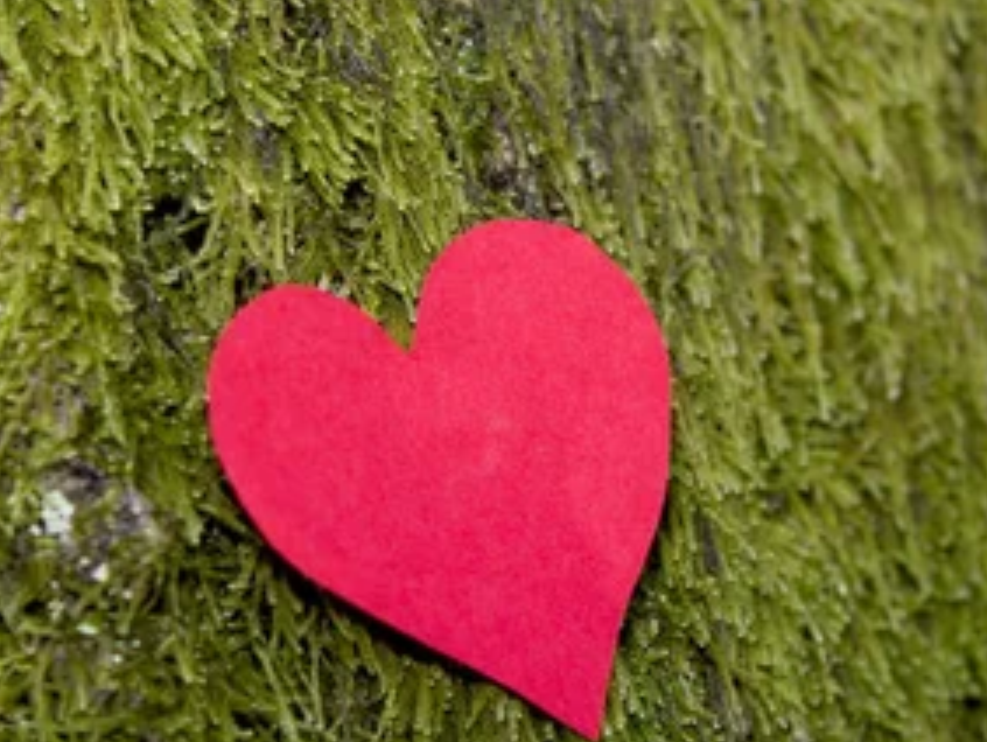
Prompt: Hey, how wide's the red heart at (463, 453)?
(1) 2.6 cm
(2) 4.4 cm
Response: 2

Prompt: The red heart at (463, 453) — depth?
(1) 55.4 cm
(2) 25.5 cm
(3) 37.6 cm
Response: 2

